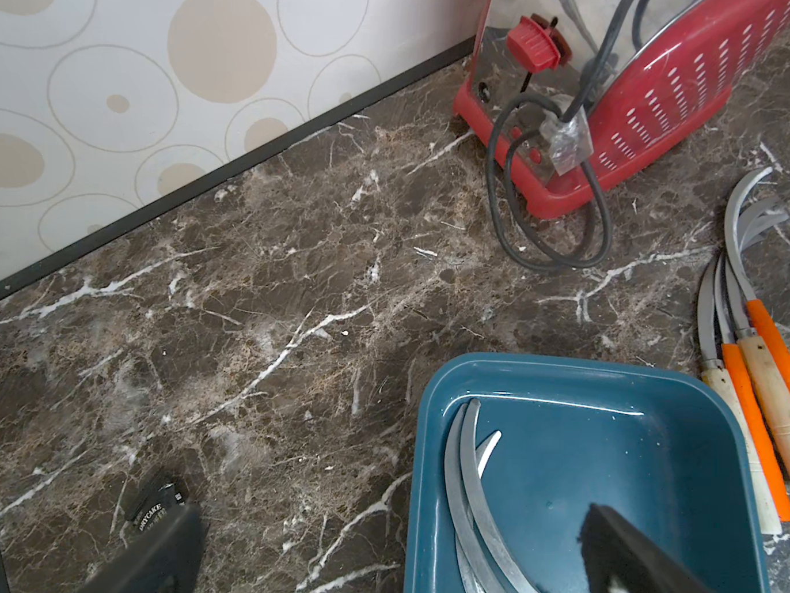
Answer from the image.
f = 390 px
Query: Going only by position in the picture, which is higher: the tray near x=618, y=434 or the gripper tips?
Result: the tray near x=618, y=434
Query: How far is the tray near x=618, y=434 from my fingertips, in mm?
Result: roughly 342 mm
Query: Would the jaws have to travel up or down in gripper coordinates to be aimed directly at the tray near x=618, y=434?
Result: down
